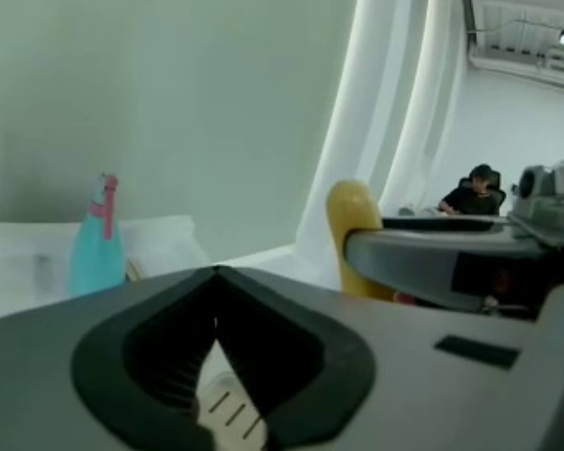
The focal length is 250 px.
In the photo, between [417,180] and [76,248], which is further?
[417,180]

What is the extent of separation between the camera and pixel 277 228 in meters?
1.15

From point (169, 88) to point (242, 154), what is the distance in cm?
33.1

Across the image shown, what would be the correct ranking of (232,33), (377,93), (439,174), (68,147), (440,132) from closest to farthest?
(68,147), (232,33), (377,93), (440,132), (439,174)

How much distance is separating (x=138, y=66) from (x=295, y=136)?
632mm

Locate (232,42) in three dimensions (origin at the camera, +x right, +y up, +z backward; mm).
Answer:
(-112, 480, -531)

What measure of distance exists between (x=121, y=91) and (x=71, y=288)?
1.352 ft

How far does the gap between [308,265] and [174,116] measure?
95.2cm

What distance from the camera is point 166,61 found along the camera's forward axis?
440 mm

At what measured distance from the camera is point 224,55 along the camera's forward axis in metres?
0.54

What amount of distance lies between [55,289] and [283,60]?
0.83 meters

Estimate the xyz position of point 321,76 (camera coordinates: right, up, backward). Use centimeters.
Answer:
(17.9, 55.8, -86.4)

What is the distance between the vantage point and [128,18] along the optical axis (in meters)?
0.33

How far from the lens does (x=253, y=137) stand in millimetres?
768

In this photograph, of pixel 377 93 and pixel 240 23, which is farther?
pixel 377 93

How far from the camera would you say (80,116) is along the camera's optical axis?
0.37m

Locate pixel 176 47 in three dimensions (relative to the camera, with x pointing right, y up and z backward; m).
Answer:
(-0.232, 0.406, -0.437)

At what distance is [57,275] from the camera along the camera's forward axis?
0.28 meters

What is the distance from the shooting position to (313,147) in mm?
1043

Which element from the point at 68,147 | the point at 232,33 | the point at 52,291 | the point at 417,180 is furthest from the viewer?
the point at 417,180

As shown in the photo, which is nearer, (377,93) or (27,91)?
(27,91)

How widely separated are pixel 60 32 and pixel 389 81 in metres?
1.17

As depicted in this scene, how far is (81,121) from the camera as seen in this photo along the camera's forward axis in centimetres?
38.1
